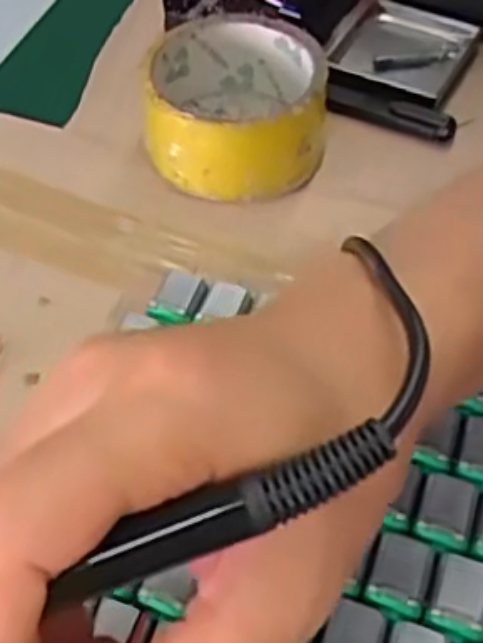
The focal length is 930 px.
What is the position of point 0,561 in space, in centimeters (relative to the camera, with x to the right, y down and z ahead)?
(-4.5, 4.4, 17.4)

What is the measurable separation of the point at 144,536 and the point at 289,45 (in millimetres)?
315

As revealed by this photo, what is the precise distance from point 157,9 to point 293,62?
96mm

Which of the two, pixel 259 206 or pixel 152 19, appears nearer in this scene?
pixel 259 206

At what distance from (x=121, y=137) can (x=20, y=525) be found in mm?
321

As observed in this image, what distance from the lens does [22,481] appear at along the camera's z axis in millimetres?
179

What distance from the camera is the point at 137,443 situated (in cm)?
18.7

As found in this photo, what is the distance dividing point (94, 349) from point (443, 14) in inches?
14.34

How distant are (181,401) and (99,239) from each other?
0.242 m

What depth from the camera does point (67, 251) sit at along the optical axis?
421 mm

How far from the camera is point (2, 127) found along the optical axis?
465 mm

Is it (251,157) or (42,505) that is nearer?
(42,505)

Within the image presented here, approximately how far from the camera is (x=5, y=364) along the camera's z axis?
1.236 feet

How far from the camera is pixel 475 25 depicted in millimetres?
501

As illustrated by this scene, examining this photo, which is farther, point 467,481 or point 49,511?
point 467,481

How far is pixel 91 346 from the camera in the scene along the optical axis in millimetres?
218

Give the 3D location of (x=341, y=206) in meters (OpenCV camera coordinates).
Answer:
(0.046, -0.053, 0.427)

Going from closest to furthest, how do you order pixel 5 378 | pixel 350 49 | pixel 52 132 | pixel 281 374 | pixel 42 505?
pixel 42 505
pixel 281 374
pixel 5 378
pixel 52 132
pixel 350 49

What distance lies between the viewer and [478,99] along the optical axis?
48.2 centimetres

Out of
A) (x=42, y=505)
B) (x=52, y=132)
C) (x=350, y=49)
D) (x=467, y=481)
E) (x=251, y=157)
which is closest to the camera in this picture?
(x=42, y=505)

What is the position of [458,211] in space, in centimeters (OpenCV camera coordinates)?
(6.4, -3.3, 27.8)

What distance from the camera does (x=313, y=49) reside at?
43.3 centimetres

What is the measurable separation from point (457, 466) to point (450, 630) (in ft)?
0.187
